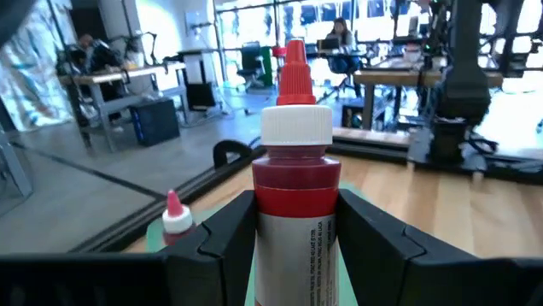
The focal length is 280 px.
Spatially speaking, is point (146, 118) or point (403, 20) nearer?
point (403, 20)

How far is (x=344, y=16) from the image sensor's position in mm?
4341

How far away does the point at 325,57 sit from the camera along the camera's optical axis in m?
3.715

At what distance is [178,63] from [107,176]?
178.1 cm

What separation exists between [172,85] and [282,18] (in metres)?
2.195

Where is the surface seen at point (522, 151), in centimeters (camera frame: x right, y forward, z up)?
(47.8, 52.0, 0.2)

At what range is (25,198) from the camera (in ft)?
7.278

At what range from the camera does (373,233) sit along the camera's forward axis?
0.235 ft

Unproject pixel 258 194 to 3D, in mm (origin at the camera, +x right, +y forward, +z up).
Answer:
(-5, 99, -15)

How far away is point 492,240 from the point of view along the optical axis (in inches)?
13.47

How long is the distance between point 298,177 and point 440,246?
44 mm

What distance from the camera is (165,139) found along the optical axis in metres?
3.319

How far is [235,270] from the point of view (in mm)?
69

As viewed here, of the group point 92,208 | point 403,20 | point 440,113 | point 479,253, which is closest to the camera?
point 479,253

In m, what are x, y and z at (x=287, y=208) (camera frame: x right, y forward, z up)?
(0.005, 0.092, -0.018)

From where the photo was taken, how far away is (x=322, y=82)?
4.544 meters

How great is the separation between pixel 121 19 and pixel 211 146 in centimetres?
222.6

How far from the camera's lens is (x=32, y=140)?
3622 mm

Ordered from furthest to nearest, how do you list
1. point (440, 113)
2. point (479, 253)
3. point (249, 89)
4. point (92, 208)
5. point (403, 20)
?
point (249, 89), point (403, 20), point (92, 208), point (440, 113), point (479, 253)

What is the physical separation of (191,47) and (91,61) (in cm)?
154.0

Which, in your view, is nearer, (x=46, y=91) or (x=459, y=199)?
(x=459, y=199)

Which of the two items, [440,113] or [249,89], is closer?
[440,113]

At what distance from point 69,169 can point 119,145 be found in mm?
637
